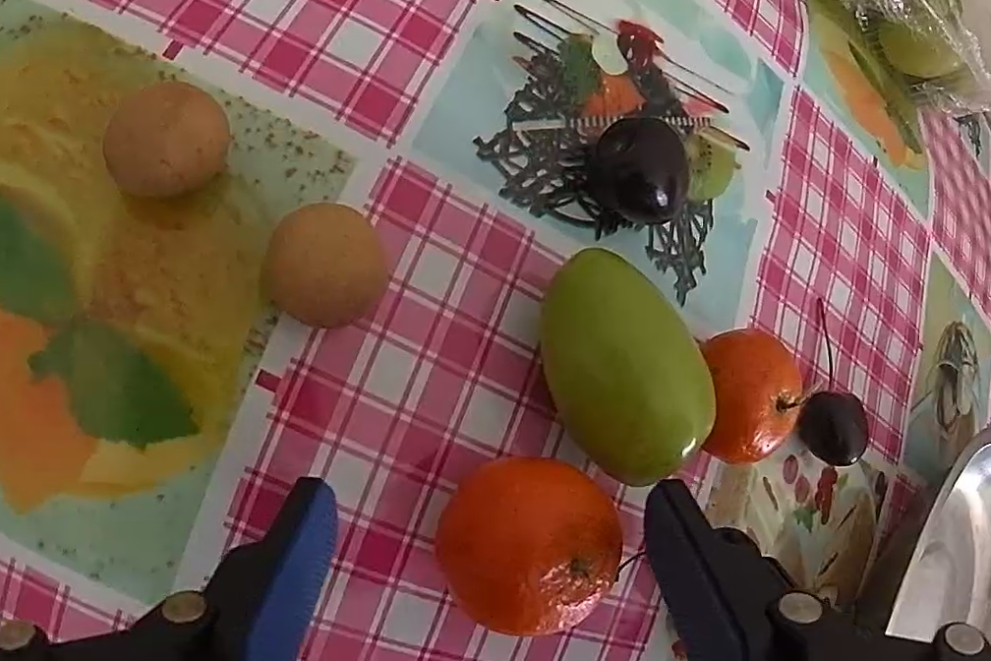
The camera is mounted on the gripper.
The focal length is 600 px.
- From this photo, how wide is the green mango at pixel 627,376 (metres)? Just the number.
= 0.035
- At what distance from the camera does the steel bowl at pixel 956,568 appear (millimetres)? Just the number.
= 253
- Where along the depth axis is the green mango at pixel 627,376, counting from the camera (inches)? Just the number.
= 5.0
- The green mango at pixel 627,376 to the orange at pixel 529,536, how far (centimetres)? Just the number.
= 4.0
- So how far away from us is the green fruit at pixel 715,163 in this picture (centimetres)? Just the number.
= 18.6
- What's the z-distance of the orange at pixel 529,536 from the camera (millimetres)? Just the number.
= 113
